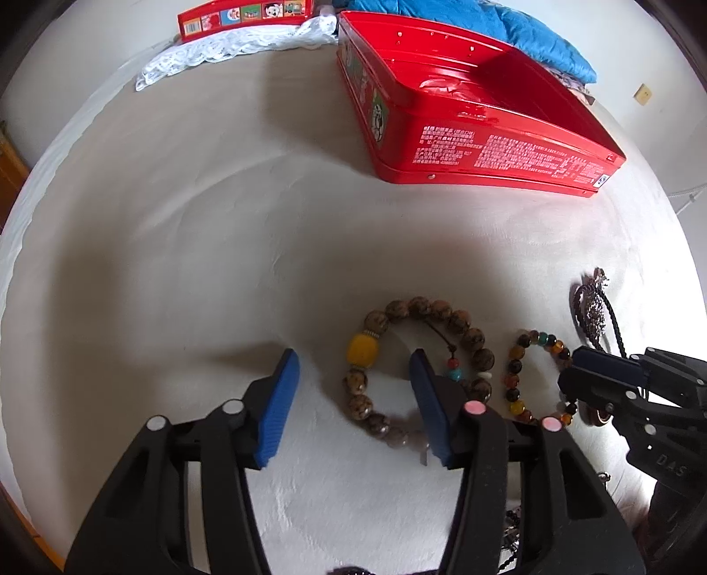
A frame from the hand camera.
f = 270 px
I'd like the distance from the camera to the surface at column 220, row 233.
13.9 cm.
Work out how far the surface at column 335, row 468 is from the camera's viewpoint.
10.4 cm.
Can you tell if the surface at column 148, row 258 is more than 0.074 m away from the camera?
Yes.
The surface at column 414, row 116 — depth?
11.3 cm.
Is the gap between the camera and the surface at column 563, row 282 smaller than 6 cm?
No.
